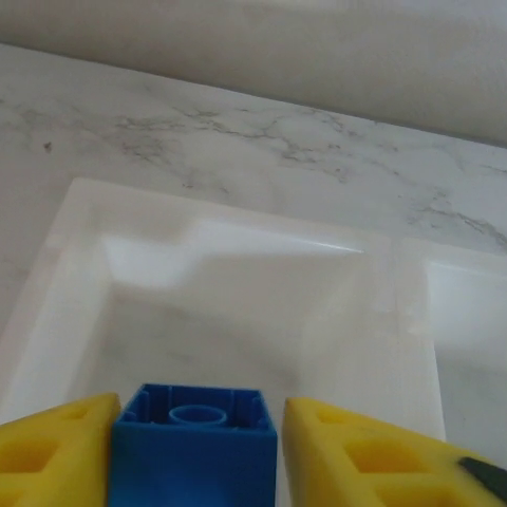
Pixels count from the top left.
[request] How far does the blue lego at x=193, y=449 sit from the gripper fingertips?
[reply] 1.5 centimeters
